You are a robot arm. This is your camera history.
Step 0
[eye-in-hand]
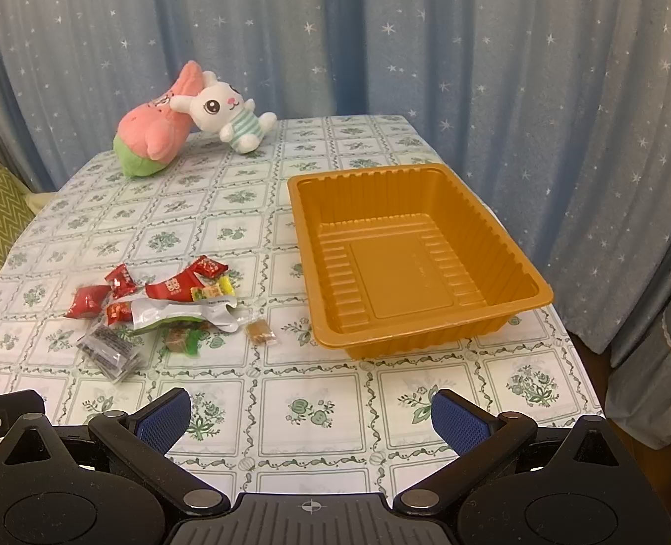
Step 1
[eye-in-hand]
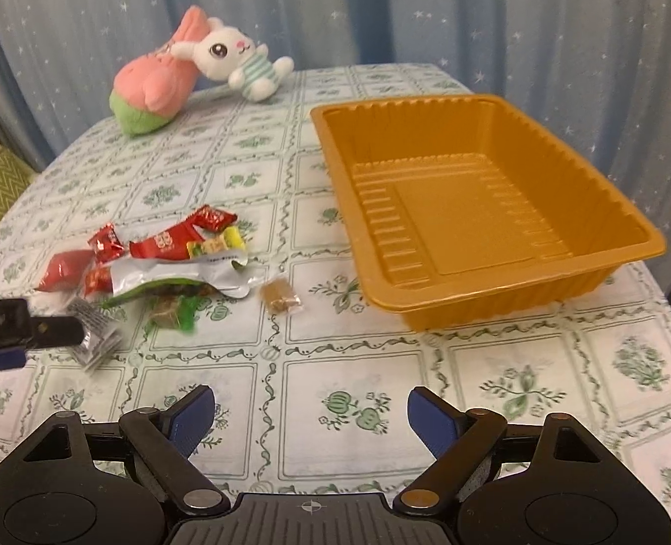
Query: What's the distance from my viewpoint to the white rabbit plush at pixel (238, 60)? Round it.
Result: approximately 20 inches
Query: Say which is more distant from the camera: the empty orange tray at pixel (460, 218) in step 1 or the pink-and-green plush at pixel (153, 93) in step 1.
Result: the pink-and-green plush
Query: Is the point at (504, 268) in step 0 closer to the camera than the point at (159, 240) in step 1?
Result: nope
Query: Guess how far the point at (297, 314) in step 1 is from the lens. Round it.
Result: approximately 10 inches
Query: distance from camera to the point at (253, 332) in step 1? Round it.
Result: approximately 9 inches
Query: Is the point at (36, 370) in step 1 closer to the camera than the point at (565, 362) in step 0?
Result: yep
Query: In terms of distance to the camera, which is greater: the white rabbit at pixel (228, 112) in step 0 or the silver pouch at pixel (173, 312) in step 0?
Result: the white rabbit
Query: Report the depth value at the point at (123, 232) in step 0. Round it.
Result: approximately 20 inches
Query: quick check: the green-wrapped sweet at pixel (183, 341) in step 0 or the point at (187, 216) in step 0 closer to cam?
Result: the green-wrapped sweet at pixel (183, 341) in step 0
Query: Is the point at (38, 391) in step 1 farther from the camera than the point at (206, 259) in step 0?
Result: nope
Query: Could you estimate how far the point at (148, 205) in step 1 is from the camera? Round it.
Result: approximately 15 inches
